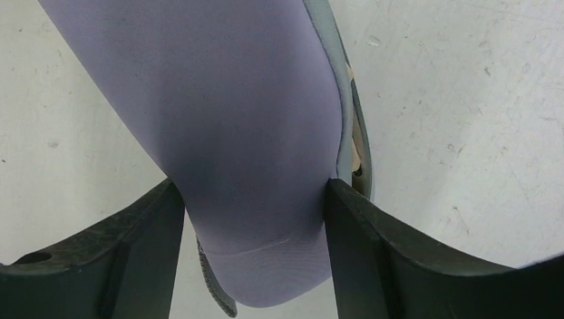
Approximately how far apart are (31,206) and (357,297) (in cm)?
17.4

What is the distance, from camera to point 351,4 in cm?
15.0

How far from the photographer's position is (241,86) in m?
0.12

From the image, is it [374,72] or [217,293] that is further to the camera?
[217,293]

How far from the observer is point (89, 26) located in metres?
0.10

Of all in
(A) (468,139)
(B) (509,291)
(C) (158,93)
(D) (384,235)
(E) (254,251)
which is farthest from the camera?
(A) (468,139)

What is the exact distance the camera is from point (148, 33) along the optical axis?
104mm

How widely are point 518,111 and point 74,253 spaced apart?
0.18m

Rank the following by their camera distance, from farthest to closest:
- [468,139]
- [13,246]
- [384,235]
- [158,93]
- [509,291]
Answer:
[13,246], [468,139], [158,93], [384,235], [509,291]

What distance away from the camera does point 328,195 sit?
0.450 feet

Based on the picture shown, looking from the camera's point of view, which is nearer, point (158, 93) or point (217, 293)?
point (158, 93)

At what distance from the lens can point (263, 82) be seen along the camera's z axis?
0.12 metres

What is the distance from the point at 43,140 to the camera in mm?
176

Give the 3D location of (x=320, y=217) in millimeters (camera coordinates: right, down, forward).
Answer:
(14, 21, 146)

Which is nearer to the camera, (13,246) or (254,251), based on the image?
(254,251)

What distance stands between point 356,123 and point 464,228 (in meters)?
0.09

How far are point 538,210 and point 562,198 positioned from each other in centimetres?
1.2

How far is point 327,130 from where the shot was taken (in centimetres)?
13.2

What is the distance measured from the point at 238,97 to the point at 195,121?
1.6cm

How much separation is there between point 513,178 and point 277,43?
144 mm

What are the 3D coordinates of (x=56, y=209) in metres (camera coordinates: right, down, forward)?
(-0.115, 0.026, 0.196)

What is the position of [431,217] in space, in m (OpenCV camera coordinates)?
(0.075, 0.029, 0.204)

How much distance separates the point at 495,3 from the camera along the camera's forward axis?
0.15 m
